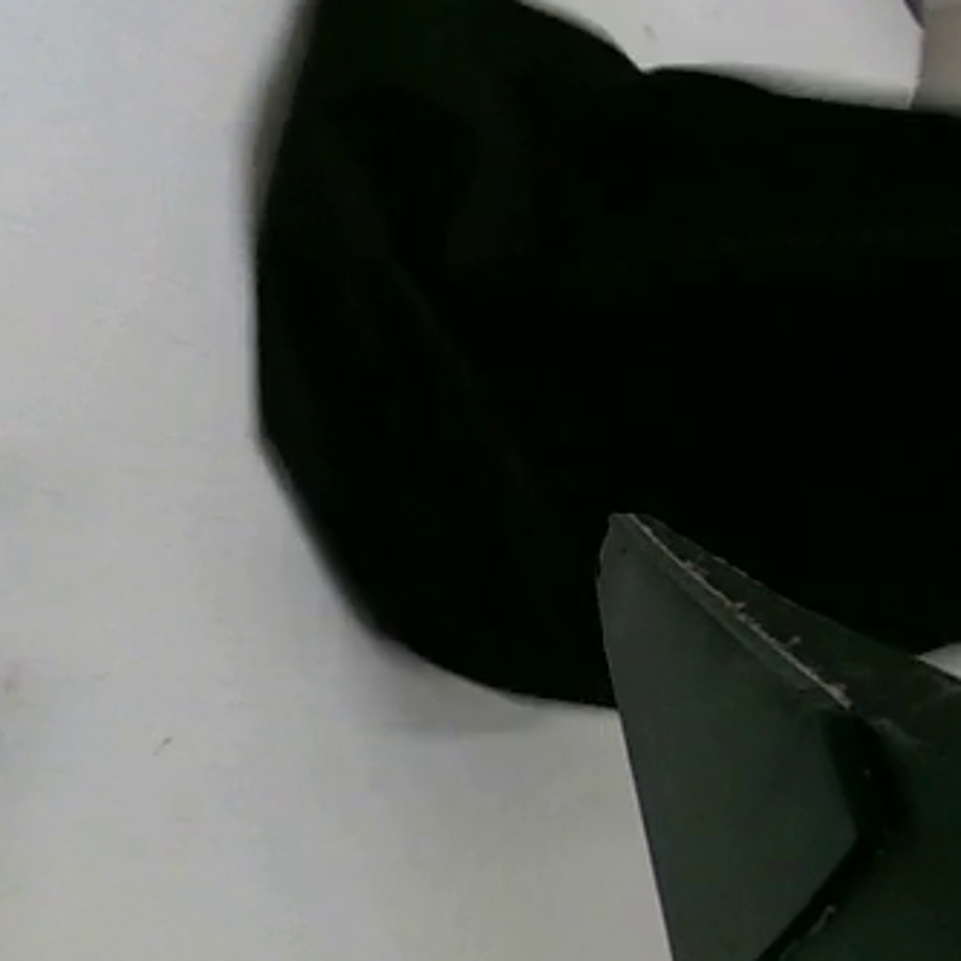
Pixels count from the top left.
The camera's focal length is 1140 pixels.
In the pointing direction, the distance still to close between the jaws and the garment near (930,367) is 12.7 cm.
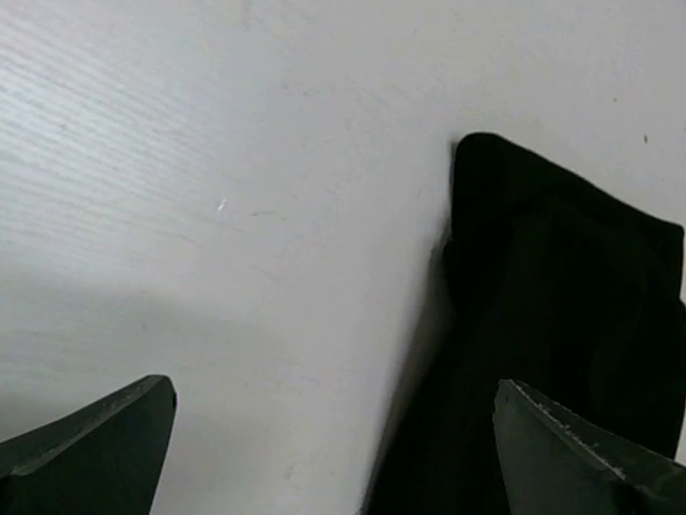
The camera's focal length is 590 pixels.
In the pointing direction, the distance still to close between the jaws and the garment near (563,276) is 15.7 cm.
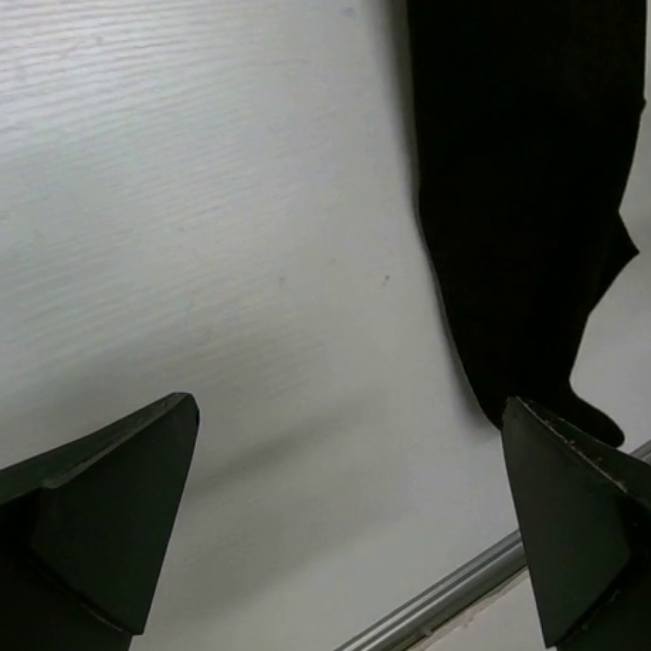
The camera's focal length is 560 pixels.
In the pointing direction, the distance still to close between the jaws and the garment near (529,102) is 18.0 cm.
